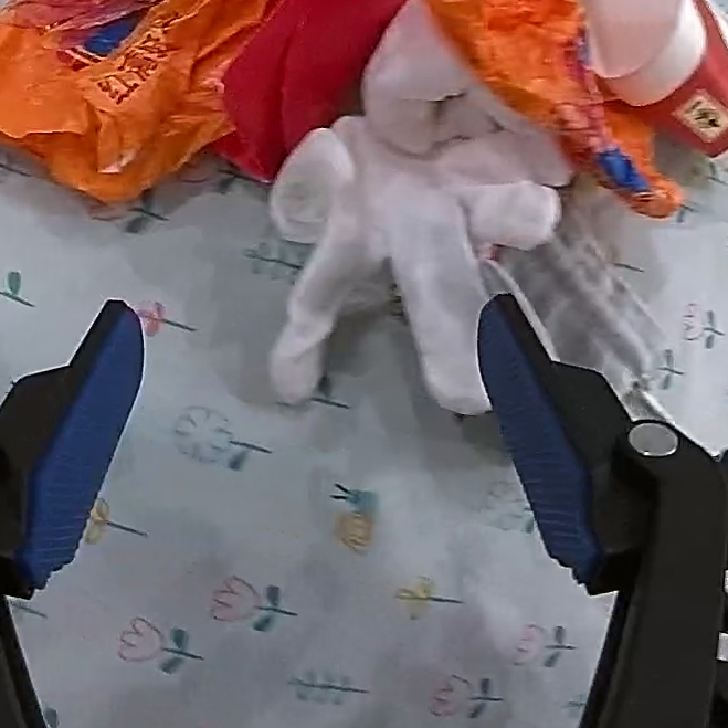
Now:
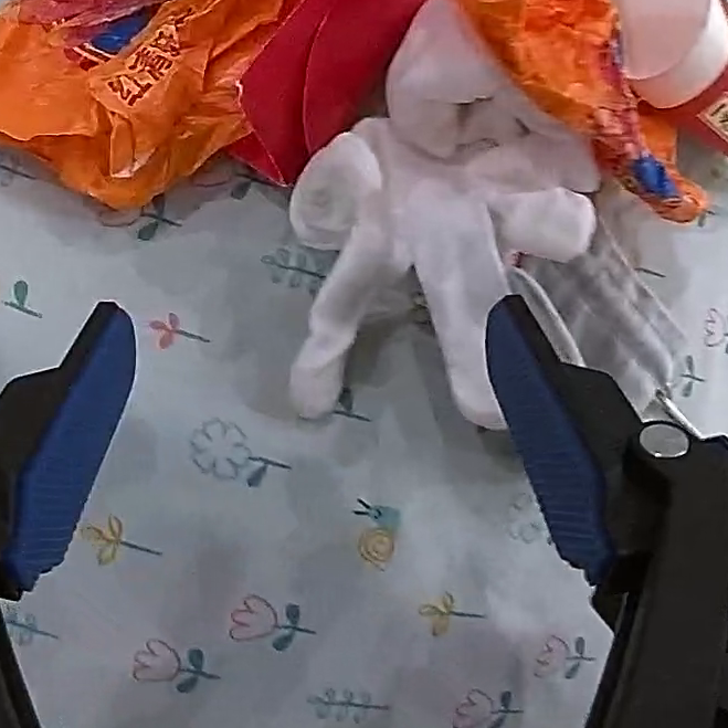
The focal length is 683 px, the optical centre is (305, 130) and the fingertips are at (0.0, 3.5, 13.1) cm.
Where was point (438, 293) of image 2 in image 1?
[411, 282]
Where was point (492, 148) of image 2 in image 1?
[463, 143]
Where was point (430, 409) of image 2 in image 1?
[408, 398]
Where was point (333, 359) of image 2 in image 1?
[311, 347]
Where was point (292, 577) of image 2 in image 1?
[272, 559]
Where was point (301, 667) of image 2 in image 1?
[281, 649]
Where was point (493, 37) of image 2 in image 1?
[458, 35]
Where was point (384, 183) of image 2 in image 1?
[358, 177]
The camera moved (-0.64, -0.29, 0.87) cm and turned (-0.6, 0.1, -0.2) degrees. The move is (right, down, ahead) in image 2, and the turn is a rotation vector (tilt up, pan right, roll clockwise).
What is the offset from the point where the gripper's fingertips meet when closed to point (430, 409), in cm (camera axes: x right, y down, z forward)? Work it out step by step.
Same point in image 1: (408, 398)
Lens distortion: too large to triangulate
Depth by eye ≈ 18.8 cm
Right of the camera ≈ 3.7 cm
Down from the camera ≈ 8.3 cm
Offset = (right, down, depth) - fingertips = (3.7, 8.3, 18.8) - (0.0, 3.5, 13.1) = (3.7, 4.8, 5.7) cm
If I closed now, would that point be between the fingertips? no
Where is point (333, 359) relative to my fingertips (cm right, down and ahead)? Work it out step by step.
Same point in image 1: (311, 347)
Lens distortion: small
With the camera's turn undone = (311, 347) rotated by (0.6, -0.1, 0.2) degrees = (309, 339)
Parallax in x = 309 - 333 = -24 px
Pixels from centre = 309 - 305 = 4 px
Depth = (focal length × move right - pixels from centre × move ahead) / parallax = (683 × (-0.64) - 4 × 0.87) / (-24) = (-437.12 - 3.48) / (-24) = -440.6 / (-24) = 18.4 cm
Right of the camera ≈ 0.8 cm
Down from the camera ≈ 6.4 cm
Offset = (right, down, depth) - fingertips = (0.8, 6.4, 18.4) - (0.0, 3.5, 13.1) = (0.8, 2.9, 5.3) cm
If I closed now, would that point be between the fingertips? no
